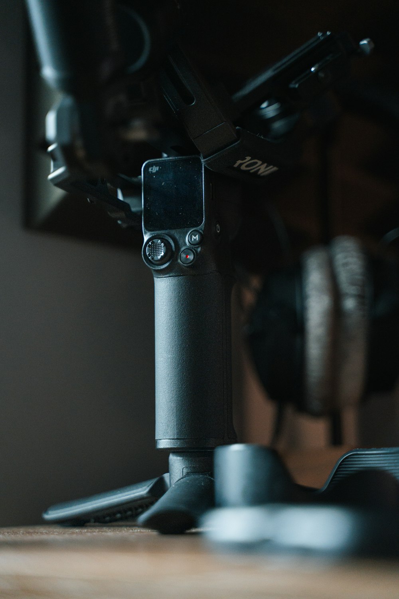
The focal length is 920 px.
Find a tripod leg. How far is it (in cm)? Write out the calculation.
Pixel: (109, 504)
Opposite edges: (45, 520), (167, 487)
Size in the image = √((167 − 45)² + (520 − 487)²) = 126 px
Real size ≈ 7.9 cm
Depth = focal length × real size / size in the image = 920 × 7.9 / 126 = 57.7 cm
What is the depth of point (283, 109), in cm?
61.9
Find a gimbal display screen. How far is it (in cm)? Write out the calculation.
Pixel: (173, 195)
Opposite edges: (166, 230), (180, 159)
Size in the image = √((180 − 166)² + (230 − 159)²) = 72 px
Real size ≈ 4.4 cm
Depth = focal length × real size / size in the image = 920 × 4.4 / 72 = 56.2 cm
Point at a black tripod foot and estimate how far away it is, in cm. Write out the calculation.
Pixel: (149, 499)
Opposite edges: (48, 522), (213, 483)
Size in the image = √((213 − 48)² + (522 − 483)²) = 170 px
Real size ≈ 10.1 cm
Depth = focal length × real size / size in the image = 920 × 10.1 / 170 = 54.7 cm
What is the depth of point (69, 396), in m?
0.859
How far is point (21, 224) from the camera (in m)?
0.841
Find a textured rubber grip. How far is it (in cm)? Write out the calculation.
Pixel: (192, 361)
Opposite edges: (192, 276), (192, 447)
Size in the image = 447 − 276 = 171 px
Real size ≈ 10.2 cm
Depth = focal length × real size / size in the image = 920 × 10.2 / 171 = 54.9 cm
